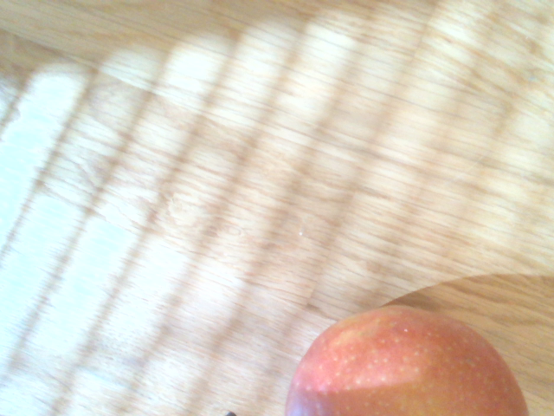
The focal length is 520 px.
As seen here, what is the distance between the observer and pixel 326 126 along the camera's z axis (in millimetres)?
200

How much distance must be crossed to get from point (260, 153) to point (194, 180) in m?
0.027

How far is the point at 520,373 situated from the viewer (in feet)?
0.641

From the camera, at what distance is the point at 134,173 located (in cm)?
19.7

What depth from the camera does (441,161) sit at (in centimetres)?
20.0

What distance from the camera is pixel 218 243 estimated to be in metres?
0.196

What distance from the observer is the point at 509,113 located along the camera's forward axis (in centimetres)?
20.2

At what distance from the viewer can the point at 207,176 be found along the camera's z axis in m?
0.198

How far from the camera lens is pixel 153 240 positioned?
0.640ft

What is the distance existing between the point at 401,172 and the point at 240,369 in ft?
0.311

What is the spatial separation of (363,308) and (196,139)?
0.292 ft

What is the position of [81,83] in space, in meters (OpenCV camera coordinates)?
(-0.074, -0.045, 0.199)

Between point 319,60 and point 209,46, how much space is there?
42mm

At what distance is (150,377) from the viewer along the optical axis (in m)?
0.192

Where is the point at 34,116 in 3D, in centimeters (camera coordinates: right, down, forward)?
(-9.1, -3.2, 19.7)

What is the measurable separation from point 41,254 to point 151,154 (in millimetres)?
54

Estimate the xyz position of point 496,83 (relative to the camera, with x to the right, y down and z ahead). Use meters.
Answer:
(0.084, -0.046, 0.203)

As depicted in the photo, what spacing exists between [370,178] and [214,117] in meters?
0.064
